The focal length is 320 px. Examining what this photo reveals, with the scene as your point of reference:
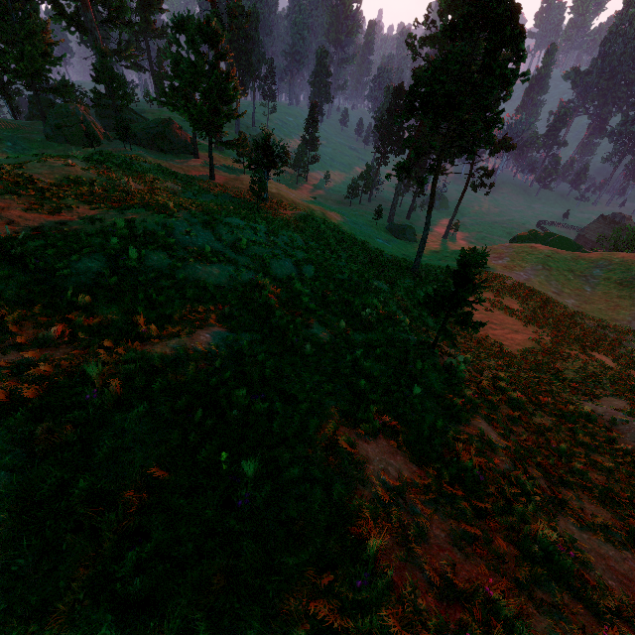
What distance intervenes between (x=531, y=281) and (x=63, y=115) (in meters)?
61.0

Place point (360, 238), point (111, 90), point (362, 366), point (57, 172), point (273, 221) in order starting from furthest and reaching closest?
point (111, 90) → point (360, 238) → point (273, 221) → point (57, 172) → point (362, 366)

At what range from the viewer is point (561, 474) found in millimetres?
7289

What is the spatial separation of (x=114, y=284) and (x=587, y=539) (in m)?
11.2

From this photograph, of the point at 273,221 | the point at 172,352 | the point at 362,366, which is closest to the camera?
the point at 172,352

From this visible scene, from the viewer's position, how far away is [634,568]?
5004 millimetres

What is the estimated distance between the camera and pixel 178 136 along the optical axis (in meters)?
48.5

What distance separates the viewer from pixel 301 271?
16922 millimetres

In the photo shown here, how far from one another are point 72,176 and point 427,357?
796 inches

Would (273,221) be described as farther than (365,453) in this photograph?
Yes

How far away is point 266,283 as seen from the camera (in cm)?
1141

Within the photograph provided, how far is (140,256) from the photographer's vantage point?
9.16m

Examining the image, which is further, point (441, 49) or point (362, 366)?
point (441, 49)

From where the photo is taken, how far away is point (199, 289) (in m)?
9.56

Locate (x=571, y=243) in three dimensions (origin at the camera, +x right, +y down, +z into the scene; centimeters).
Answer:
(3585, -1045, 4491)

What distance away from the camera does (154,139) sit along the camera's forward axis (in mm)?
47656

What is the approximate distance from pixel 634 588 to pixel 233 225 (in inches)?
644

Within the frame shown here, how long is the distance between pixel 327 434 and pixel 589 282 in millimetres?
46306

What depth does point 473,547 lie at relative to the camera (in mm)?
4137

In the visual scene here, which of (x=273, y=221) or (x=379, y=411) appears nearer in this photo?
(x=379, y=411)

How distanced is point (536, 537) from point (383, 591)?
2.90 meters

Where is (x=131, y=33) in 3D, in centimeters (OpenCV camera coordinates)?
(-3948, -6032, 6738)

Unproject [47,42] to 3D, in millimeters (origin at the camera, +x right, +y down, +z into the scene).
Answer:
(-36351, -37018, 42688)
